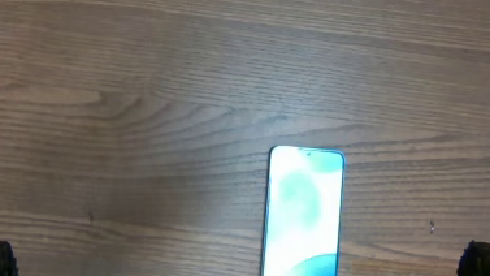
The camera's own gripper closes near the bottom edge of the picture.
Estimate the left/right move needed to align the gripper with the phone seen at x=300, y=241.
right 7.1cm

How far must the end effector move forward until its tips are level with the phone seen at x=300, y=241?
25.0cm

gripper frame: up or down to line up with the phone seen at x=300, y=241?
down

